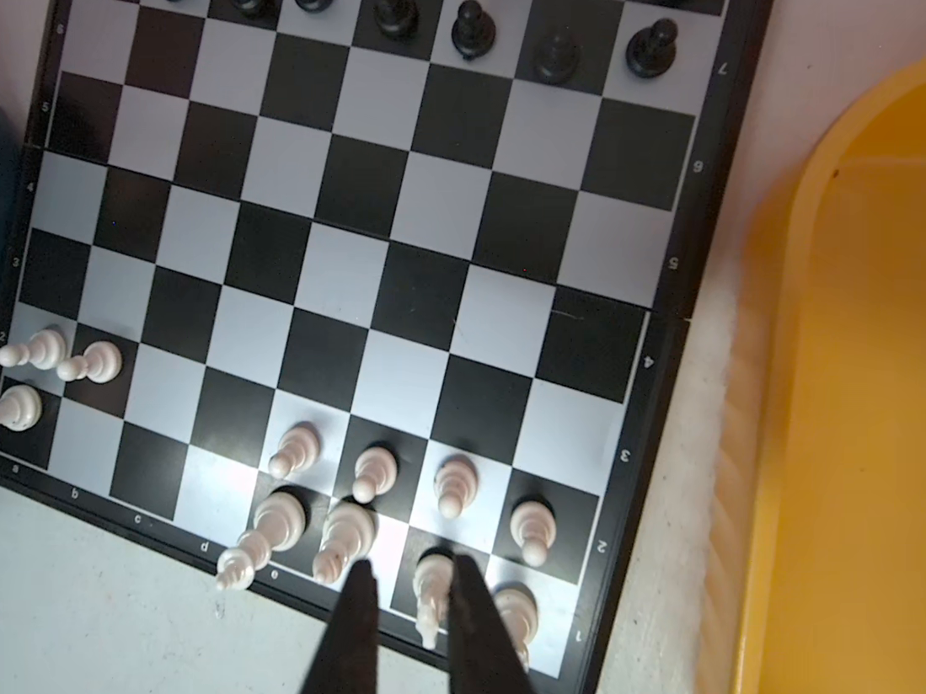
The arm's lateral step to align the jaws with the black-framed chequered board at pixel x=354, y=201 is 0.7 inches left.
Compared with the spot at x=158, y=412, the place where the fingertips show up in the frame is lower.
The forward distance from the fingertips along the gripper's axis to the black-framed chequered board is 5.7 inches.
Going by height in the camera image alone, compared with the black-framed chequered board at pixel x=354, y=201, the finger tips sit lower.
